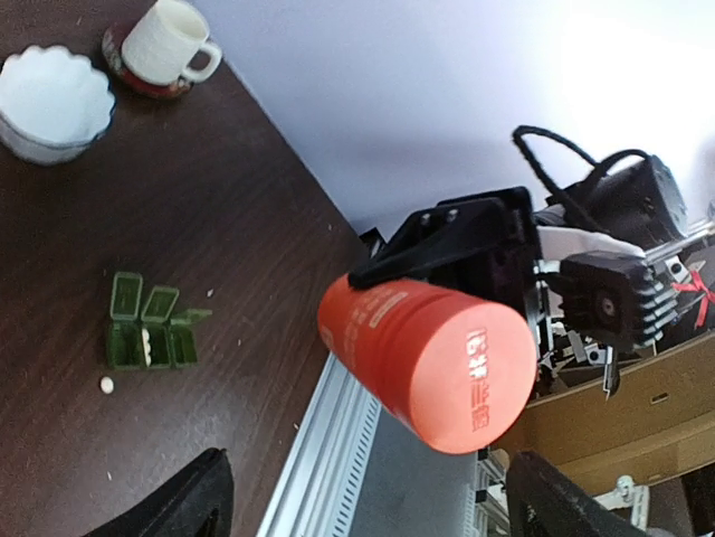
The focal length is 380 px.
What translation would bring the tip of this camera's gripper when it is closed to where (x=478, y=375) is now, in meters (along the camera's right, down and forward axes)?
(0.034, -0.022, 0.021)

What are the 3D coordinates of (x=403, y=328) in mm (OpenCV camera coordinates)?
(12, 16, 120)

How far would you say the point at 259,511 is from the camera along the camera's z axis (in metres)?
0.32

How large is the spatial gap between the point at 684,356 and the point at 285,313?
9.799 ft

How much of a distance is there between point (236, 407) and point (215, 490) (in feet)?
1.00

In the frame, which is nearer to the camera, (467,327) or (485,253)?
(467,327)

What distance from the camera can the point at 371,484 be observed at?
1.555 ft

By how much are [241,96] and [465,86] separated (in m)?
0.39

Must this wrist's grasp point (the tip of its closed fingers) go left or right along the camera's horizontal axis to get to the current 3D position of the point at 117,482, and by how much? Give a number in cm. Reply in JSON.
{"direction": "left", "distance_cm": 20.3}

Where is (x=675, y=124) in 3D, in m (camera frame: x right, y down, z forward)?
(0.586, -0.294, 0.508)

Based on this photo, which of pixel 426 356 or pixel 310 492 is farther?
pixel 310 492

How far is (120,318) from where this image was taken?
0.894ft

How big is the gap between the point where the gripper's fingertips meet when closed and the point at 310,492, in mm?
358

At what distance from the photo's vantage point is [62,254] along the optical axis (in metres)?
0.26

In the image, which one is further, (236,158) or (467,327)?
(236,158)

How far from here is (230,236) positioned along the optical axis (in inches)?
17.86

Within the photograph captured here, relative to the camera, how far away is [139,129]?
1.241 ft

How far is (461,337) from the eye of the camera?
0.11m

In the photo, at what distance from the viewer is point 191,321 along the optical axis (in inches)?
13.14

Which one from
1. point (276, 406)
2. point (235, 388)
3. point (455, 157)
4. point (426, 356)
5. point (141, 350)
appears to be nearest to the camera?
point (426, 356)

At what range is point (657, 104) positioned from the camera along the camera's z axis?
0.50m

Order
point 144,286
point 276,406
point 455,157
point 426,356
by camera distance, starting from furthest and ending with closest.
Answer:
1. point 455,157
2. point 276,406
3. point 144,286
4. point 426,356

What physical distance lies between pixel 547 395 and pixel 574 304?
3.25 meters

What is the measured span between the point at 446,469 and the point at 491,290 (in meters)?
0.59

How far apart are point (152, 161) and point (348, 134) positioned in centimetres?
39.5

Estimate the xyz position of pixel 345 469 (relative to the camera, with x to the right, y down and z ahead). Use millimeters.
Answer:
(-28, 248, 450)

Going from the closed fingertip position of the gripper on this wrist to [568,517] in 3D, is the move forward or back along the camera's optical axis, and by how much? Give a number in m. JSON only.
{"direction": "back", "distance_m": 0.033}
